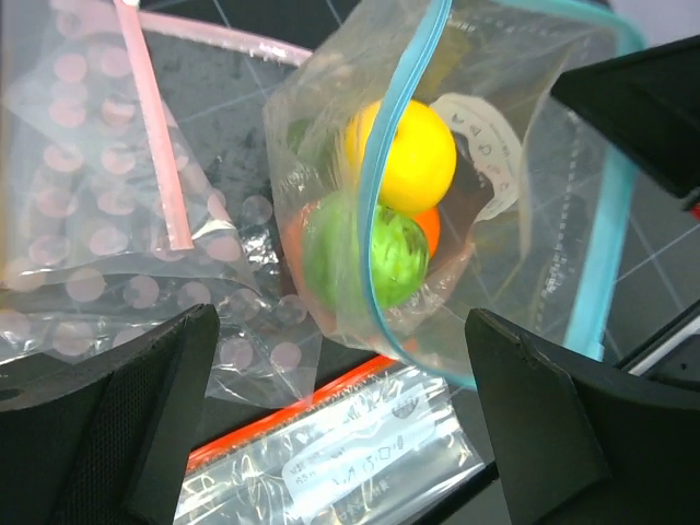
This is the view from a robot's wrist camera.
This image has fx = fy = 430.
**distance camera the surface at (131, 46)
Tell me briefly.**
Looking through the camera, the surface at (131, 46) is about 0.356 metres away.

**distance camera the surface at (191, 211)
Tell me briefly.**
Looking through the camera, the surface at (191, 211) is about 0.342 metres away.

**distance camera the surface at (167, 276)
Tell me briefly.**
Looking through the camera, the surface at (167, 276) is about 0.326 metres away.

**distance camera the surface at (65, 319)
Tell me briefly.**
Looking through the camera, the surface at (65, 319) is about 0.307 metres away.

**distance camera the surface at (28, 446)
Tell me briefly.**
Looking through the camera, the surface at (28, 446) is about 0.061 metres away.

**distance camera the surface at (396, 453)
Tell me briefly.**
Looking through the camera, the surface at (396, 453) is about 0.365 metres away.

